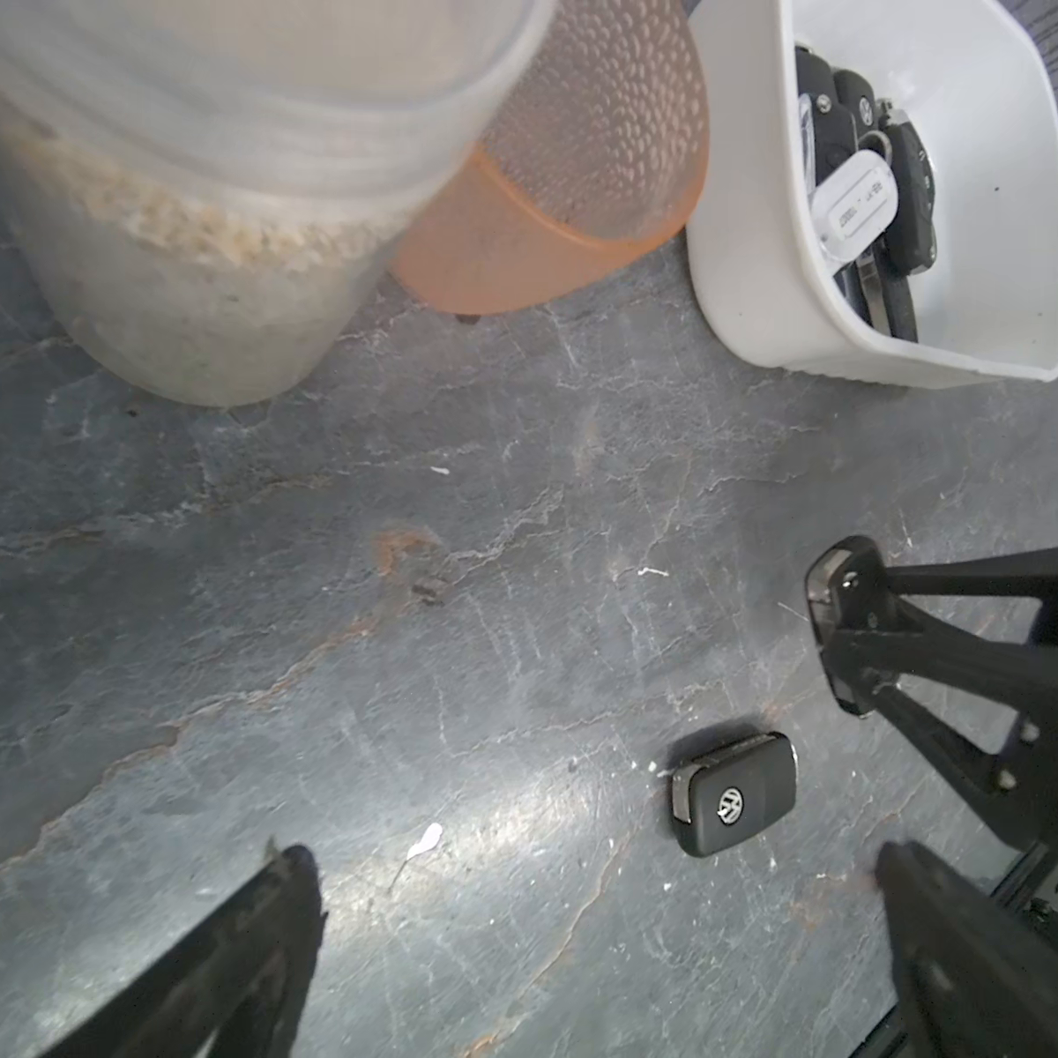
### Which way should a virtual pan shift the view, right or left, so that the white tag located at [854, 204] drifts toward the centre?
Right.

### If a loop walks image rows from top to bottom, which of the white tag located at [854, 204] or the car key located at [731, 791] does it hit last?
The car key.

